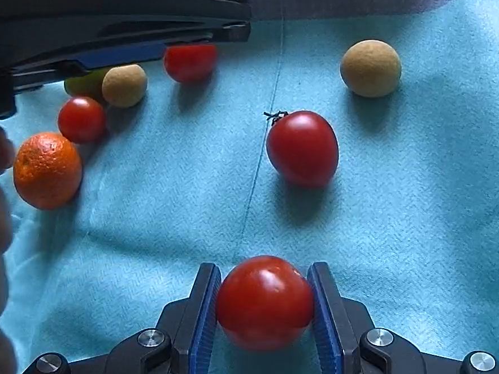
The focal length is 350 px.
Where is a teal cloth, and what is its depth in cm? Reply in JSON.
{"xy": [436, 220], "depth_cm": 12.0}
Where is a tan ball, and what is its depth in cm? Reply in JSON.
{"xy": [371, 68], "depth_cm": 13.5}
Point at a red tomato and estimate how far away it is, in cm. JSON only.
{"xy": [265, 303], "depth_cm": 9.6}
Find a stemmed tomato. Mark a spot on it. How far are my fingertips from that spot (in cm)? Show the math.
Where the fingertips would meet: pixel (267, 279), depth ≈ 12.9 cm
Stemmed tomato: pixel (303, 149), depth ≈ 12.7 cm
Ahead = object depth - fingertip depth = 12.7 - 12.9 = -0.2 cm
Right of the fingertips ≈ 1.3 cm
Down from the fingertips ≈ -4.9 cm
Straight-line distance = sqrt(ahead^2 + right^2 + down^2) = sqrt((-0.2)^2 + 1.3^2 + (-4.9)^2) = 5.1 cm
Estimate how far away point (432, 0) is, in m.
0.139
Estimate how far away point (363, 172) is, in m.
0.138
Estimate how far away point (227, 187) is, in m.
0.153
